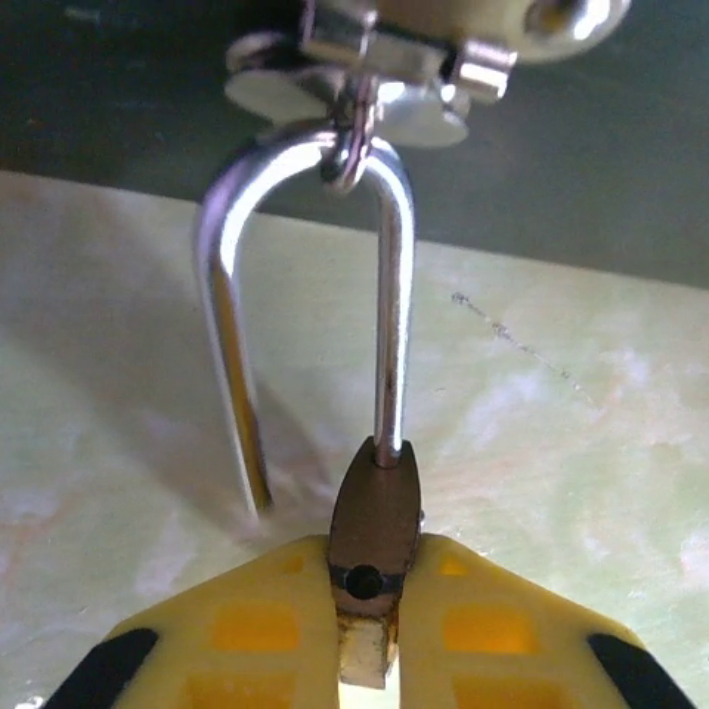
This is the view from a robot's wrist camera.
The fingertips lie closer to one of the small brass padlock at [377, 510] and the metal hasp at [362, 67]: the small brass padlock.
